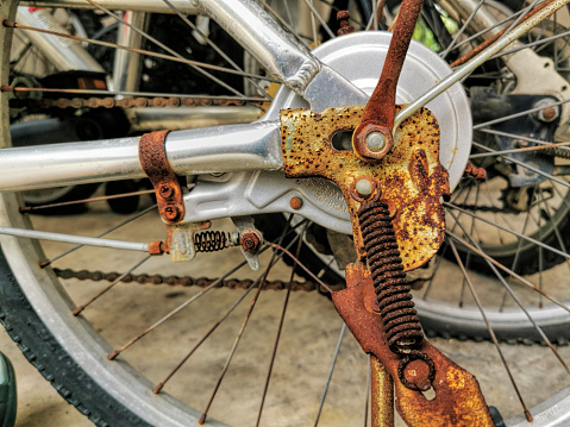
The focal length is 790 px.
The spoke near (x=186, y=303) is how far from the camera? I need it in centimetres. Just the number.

50.0

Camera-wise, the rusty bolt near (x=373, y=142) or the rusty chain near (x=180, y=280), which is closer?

rusty bolt

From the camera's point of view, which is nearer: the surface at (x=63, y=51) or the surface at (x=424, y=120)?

surface at (x=424, y=120)

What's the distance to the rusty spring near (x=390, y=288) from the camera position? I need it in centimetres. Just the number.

39.5

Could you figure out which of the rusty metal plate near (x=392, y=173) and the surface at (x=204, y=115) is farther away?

surface at (x=204, y=115)

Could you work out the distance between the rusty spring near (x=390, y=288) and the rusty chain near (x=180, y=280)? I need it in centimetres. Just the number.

21.2

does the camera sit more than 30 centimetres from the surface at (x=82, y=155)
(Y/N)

Y.

